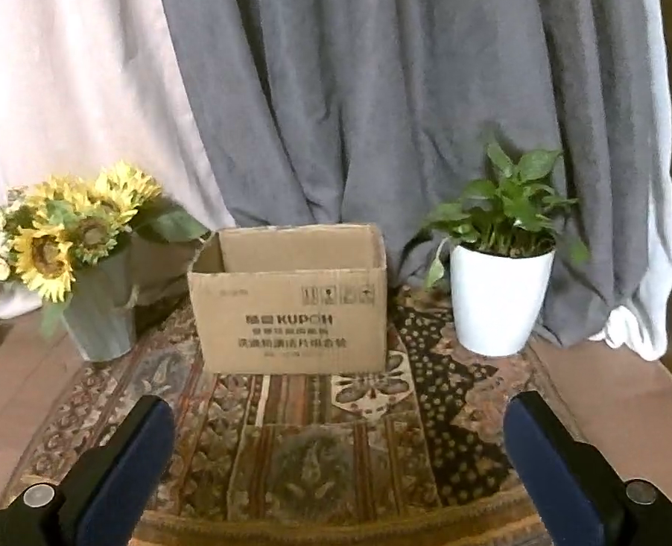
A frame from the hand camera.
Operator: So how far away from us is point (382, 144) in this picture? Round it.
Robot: It's 23 in away.
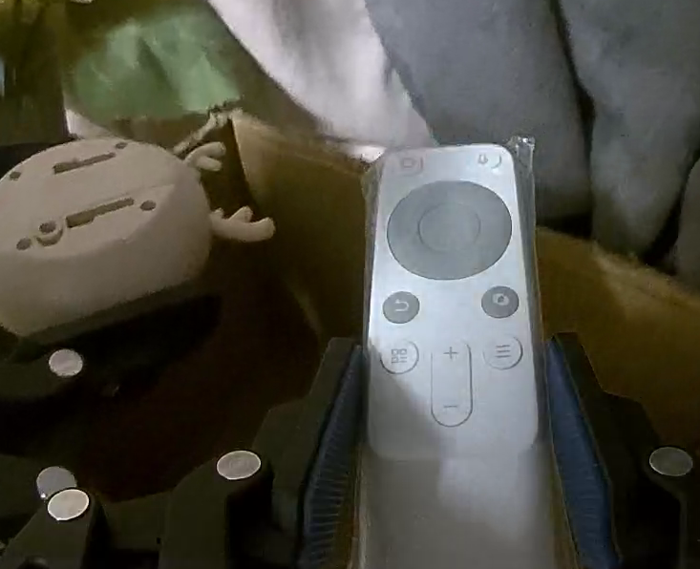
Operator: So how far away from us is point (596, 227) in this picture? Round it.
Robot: It's 9 in away.
